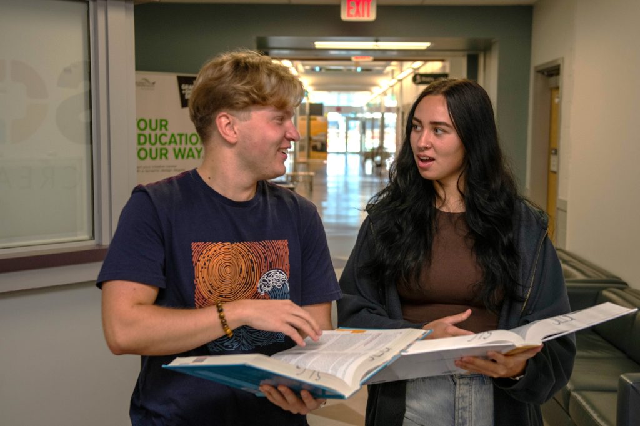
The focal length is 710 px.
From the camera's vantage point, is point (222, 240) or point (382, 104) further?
point (382, 104)

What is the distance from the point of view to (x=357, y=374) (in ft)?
4.16

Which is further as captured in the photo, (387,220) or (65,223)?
(65,223)

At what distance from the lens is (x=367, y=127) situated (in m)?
38.2

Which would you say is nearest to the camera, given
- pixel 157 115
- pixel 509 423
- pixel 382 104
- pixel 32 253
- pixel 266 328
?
pixel 266 328

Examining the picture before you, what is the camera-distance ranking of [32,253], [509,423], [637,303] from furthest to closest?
1. [637,303]
2. [32,253]
3. [509,423]

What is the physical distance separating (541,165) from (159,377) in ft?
25.0

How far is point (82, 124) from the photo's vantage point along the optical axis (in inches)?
134

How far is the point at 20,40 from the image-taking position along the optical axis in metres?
3.22

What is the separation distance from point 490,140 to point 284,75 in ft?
2.36

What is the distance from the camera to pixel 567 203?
6613 mm

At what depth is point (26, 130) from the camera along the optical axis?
10.7 feet

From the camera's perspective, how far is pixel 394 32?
892 centimetres

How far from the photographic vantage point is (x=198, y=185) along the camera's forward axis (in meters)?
1.61

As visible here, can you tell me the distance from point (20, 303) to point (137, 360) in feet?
2.24

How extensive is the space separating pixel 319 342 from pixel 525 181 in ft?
25.1

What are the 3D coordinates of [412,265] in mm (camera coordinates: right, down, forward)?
(248, 141, 1904)

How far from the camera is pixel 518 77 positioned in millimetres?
8852

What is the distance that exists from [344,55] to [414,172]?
28.9ft

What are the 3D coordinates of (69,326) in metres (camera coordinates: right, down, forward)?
(-1.16, 0.52, 3.27)

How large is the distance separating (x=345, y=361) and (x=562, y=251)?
5.45 metres

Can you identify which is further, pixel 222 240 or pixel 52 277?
pixel 52 277

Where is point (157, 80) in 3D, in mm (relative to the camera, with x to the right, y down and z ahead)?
(-1729, -1410, 7508)
